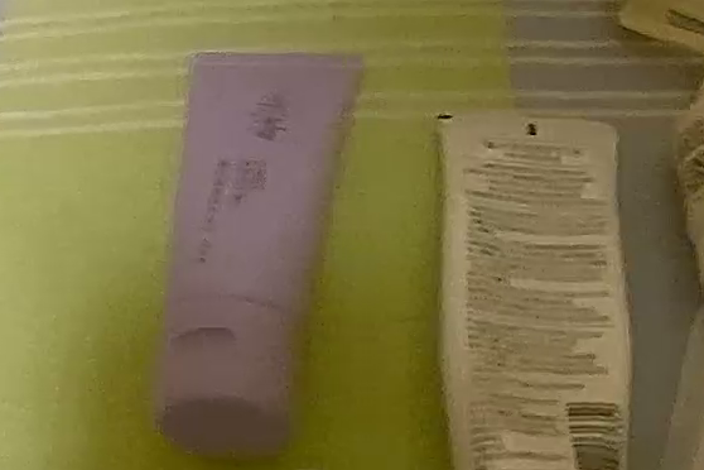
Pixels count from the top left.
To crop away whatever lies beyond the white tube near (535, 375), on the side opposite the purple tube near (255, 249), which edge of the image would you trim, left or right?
right
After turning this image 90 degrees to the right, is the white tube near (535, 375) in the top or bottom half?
bottom
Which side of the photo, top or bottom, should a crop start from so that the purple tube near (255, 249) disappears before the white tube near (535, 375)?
top
